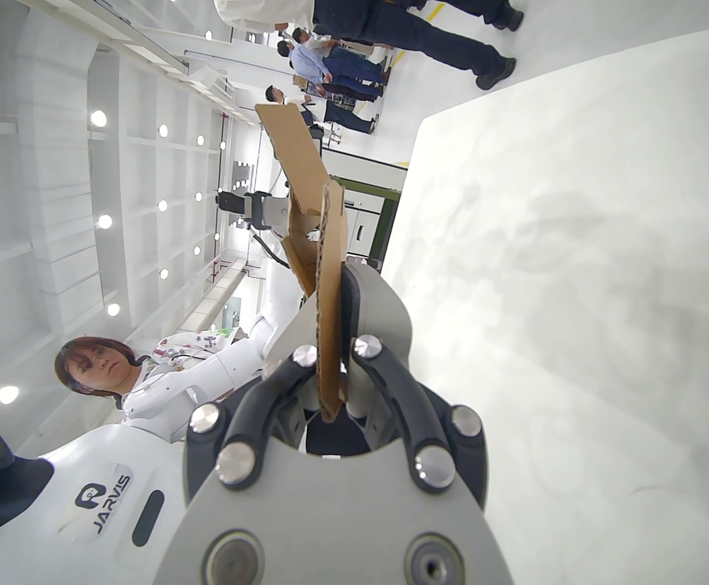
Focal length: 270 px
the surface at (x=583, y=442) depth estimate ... 0.2 m
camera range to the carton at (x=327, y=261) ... 0.1 m
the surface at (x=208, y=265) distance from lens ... 6.8 m
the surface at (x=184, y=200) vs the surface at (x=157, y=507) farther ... the surface at (x=184, y=200)
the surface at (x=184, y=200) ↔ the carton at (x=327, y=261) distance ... 7.0 m
